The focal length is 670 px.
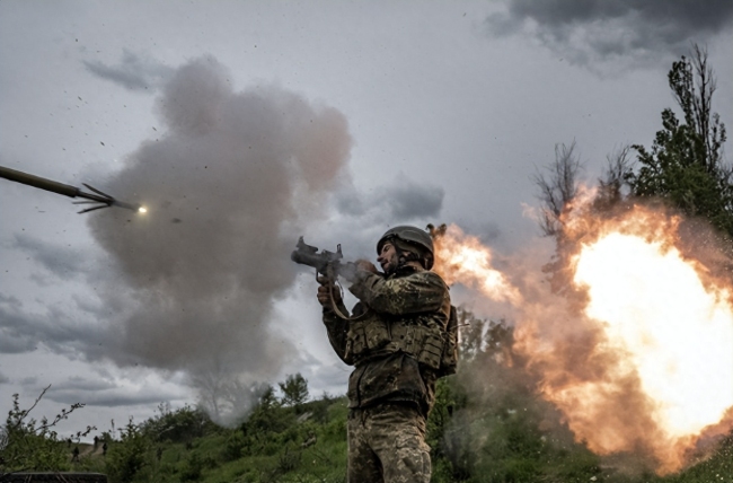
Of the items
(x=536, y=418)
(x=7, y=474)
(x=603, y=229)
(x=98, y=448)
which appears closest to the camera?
(x=7, y=474)

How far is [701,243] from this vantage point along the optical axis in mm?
13797

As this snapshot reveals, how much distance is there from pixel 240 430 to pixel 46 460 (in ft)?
38.4

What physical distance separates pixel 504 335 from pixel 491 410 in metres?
1.69

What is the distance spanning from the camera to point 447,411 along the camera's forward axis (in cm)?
1372

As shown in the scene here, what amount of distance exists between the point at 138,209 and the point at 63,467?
9493mm

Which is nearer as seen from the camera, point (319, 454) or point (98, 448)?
point (319, 454)

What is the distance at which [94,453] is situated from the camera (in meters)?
24.9

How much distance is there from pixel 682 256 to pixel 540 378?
388 cm

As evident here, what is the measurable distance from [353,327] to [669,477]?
751cm

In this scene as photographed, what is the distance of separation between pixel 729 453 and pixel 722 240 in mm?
5383

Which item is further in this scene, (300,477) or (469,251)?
(300,477)

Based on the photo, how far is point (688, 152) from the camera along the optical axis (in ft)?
71.3

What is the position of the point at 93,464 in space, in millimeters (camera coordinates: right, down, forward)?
(-8103, 6599, 19766)

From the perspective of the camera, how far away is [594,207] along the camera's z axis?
1516 cm

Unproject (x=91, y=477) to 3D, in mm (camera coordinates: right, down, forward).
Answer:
(-2328, 2003, 5656)

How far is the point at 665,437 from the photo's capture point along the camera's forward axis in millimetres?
11250

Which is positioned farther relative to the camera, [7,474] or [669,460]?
[669,460]

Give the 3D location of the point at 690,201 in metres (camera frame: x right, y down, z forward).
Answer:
(7.73, -0.95, 15.90)

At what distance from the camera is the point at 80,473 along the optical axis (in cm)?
562

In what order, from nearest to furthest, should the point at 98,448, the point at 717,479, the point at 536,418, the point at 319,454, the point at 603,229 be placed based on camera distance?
the point at 717,479
the point at 603,229
the point at 536,418
the point at 319,454
the point at 98,448

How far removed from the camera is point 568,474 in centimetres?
1213

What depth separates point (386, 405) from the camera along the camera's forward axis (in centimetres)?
542
